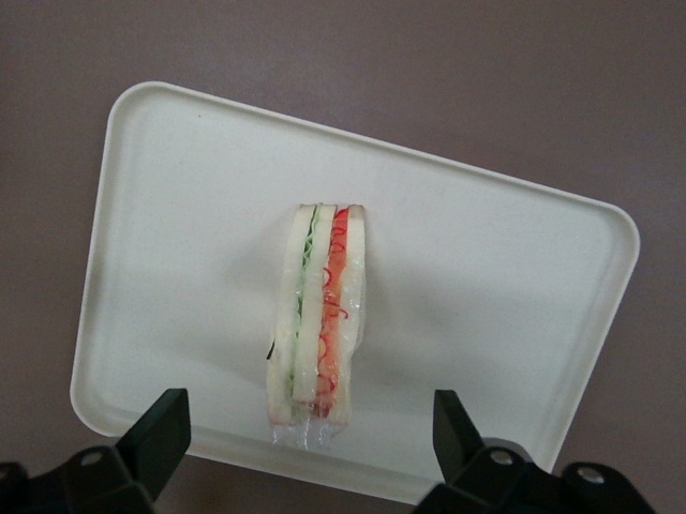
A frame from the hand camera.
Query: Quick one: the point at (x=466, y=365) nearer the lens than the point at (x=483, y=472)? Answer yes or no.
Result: No.
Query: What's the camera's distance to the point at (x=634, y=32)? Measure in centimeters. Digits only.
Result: 27.2
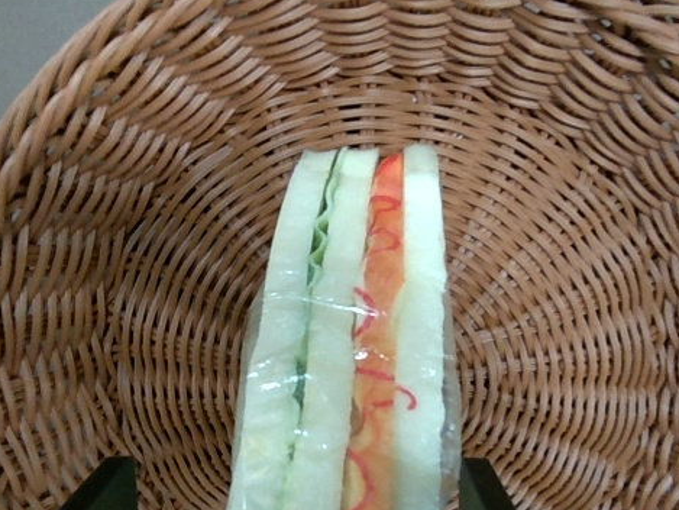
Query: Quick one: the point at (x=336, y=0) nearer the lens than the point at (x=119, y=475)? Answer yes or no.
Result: No.
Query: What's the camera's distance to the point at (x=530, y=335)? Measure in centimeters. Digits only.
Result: 20.8
